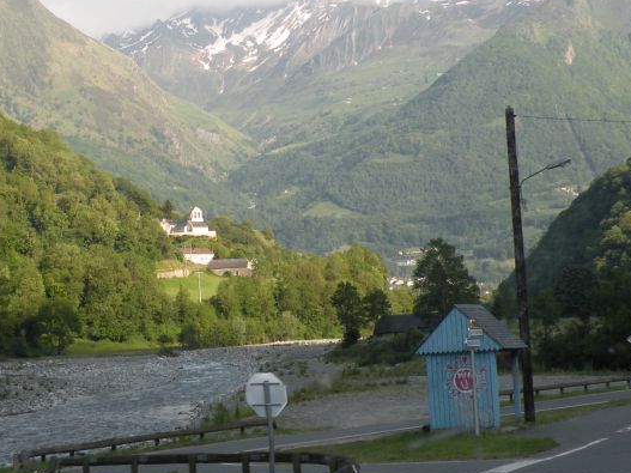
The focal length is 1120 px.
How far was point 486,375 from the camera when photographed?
3526 centimetres

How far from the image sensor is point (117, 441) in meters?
39.1

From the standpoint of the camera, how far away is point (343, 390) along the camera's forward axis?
2961 inches

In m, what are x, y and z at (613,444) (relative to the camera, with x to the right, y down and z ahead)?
(7.31, 5.11, 28.72)

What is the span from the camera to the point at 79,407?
73.1 metres

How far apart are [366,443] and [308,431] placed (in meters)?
11.8

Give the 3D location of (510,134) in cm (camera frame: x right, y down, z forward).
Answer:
(655, -344, 3837)

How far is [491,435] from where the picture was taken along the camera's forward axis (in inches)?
1299

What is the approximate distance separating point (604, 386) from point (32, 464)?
3623cm

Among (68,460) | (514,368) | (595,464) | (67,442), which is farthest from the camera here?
(67,442)

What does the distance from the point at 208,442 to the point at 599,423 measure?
14.8m

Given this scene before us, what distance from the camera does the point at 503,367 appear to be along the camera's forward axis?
8164 cm

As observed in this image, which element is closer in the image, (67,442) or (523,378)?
(523,378)

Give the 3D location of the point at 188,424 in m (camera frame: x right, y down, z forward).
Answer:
(-6.58, 9.71, 58.39)

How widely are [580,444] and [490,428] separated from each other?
5.91 metres

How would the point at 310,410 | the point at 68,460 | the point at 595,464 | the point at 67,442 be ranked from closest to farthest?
the point at 595,464 < the point at 68,460 < the point at 67,442 < the point at 310,410

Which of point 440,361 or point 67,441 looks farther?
point 67,441

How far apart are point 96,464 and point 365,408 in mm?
29673

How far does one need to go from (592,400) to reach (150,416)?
26.3 metres

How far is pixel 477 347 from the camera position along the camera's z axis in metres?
34.2

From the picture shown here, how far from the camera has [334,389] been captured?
253 feet

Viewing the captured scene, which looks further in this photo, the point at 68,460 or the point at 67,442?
the point at 67,442

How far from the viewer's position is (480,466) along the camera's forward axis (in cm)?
2578
